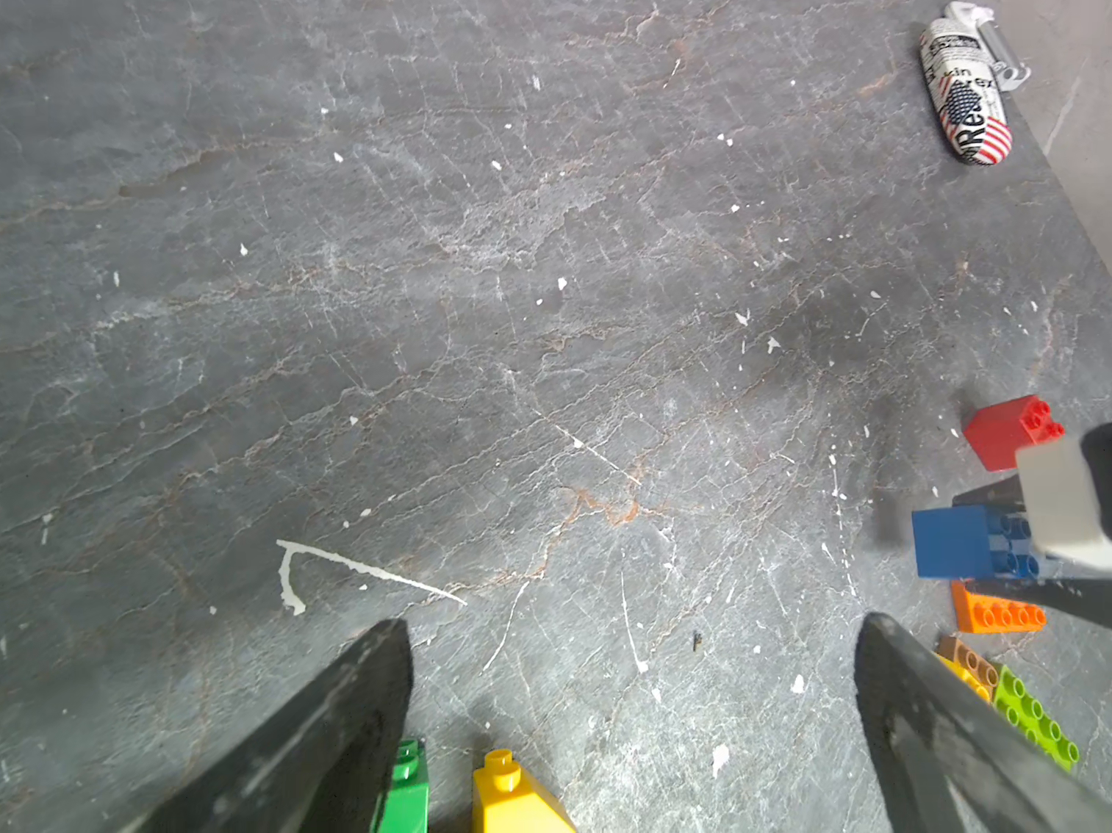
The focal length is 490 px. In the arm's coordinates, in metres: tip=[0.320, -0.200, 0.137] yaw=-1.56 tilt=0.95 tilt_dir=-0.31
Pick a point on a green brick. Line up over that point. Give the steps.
Green brick: at (406, 803)
Where the gripper would land: (514, 628)
Offset right in the picture ~ -0.032 m
Offset up in the picture ~ -0.041 m
Picture right, in the arm's axes = (cos(yaw), sin(yaw)) = (cos(-1.56), sin(-1.56)) = (0.011, -1.000)
Picture up, in the arm's axes = (-sin(yaw), cos(yaw)) = (1.000, 0.011)
Move = offset right * picture right + offset up * picture up = -0.032 * (0.011, -1.000) + (-0.041) * (1.000, 0.011) = (-0.041, 0.032) m
Goal = tip + move = (0.320, -0.200) + (-0.041, 0.032) = (0.279, -0.168) m
Length of the move = sqrt((-0.041)**2 + 0.032**2) = 0.052 m
Lined up before the move (within 0.02 m)? 0.052 >= 0.02, so no
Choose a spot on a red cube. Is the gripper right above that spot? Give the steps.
Red cube: at (1013, 424)
Where the gripper would land: (514, 628)
Offset right in the picture ~ 0.305 m
Offset up in the picture ~ 0.105 m
Picture right, in the arm's axes = (cos(yaw), sin(yaw)) = (cos(-1.56), sin(-1.56)) = (0.011, -1.000)
Picture up, in the arm's axes = (-sin(yaw), cos(yaw)) = (1.000, 0.011)
Move = offset right * picture right + offset up * picture up = 0.305 * (0.011, -1.000) + 0.105 * (1.000, 0.011) = (0.108, -0.304) m
Goal = tip + move = (0.320, -0.200) + (0.108, -0.304) = (0.428, -0.504) m
Length of the move = sqrt(0.108**2 + (-0.304)**2) = 0.323 m
Lined up (within 0.02 m)? 0.323 >= 0.02, so no
